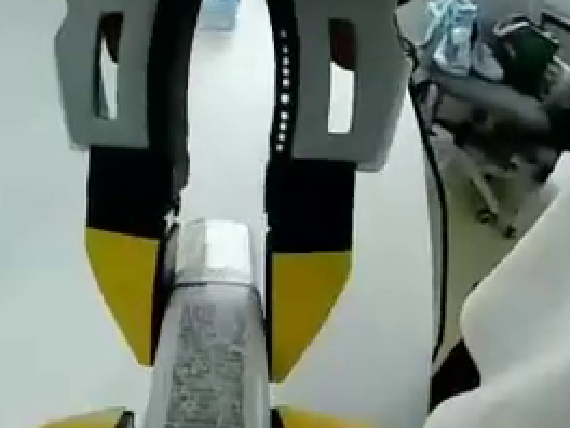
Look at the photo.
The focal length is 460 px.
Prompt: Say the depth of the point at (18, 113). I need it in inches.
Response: ~17.1 in.

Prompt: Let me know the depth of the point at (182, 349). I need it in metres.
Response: ~0.109 m.

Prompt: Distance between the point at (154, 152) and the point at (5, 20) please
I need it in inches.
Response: ~29.5 in.

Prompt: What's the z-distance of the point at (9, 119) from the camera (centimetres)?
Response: ~42.3 cm.

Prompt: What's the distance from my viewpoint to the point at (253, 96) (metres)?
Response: ~0.548 m.

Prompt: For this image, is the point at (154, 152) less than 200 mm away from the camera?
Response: Yes.

